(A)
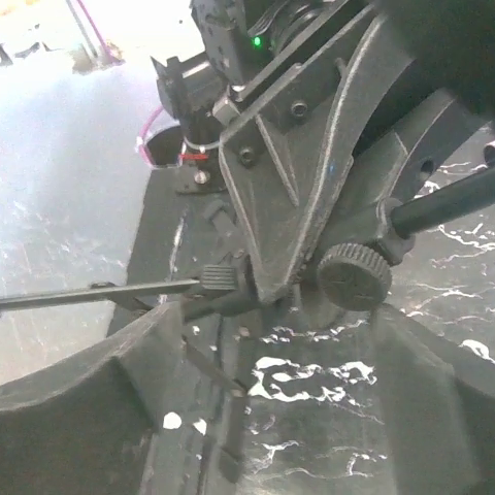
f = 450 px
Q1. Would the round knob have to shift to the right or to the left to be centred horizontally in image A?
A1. Left.

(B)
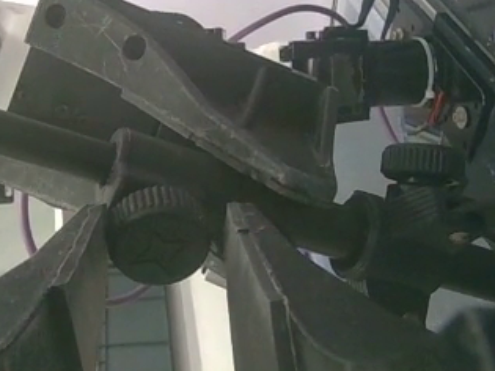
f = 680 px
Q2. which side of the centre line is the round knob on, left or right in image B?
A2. Left.

